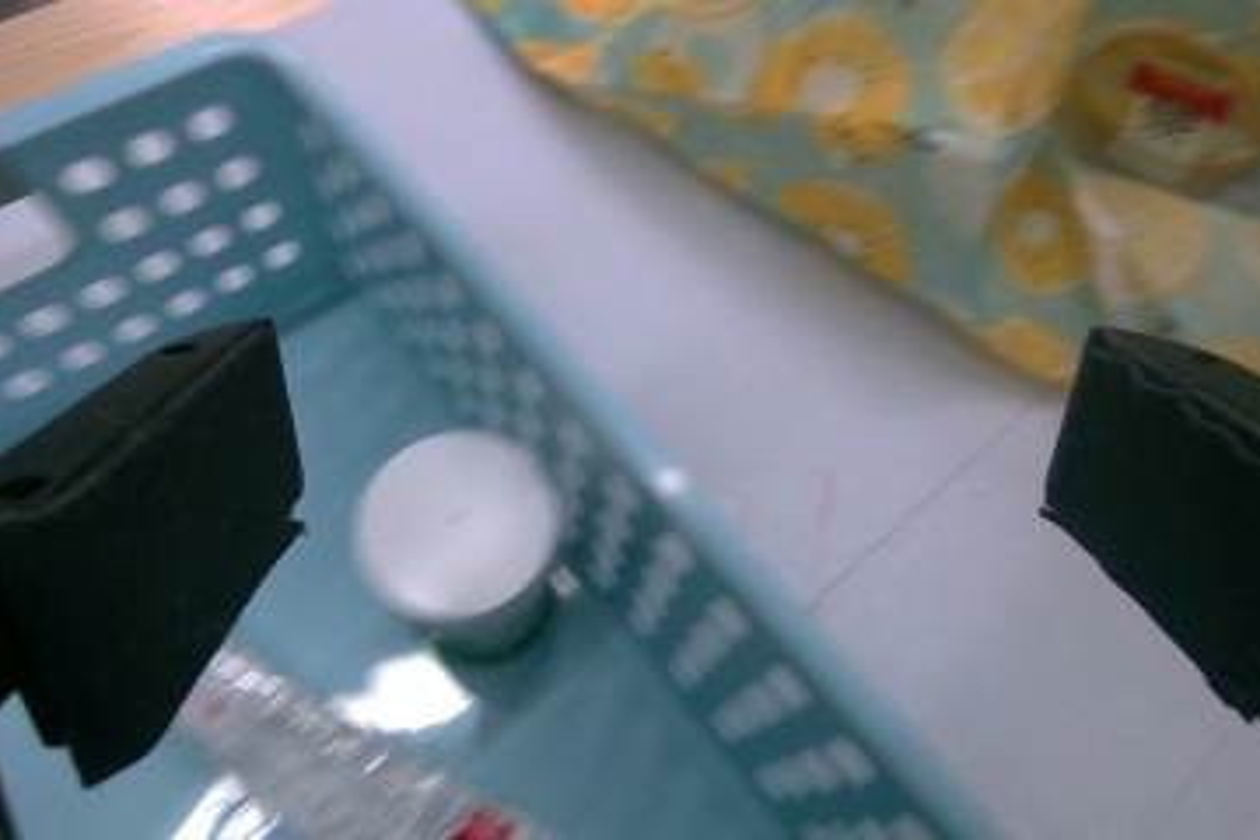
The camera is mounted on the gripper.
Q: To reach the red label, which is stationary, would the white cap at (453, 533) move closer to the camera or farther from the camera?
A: Farther.
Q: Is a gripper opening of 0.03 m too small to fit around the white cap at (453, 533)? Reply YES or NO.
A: YES.
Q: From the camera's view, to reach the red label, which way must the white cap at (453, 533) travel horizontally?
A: Right.
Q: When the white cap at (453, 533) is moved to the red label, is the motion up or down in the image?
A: Up.
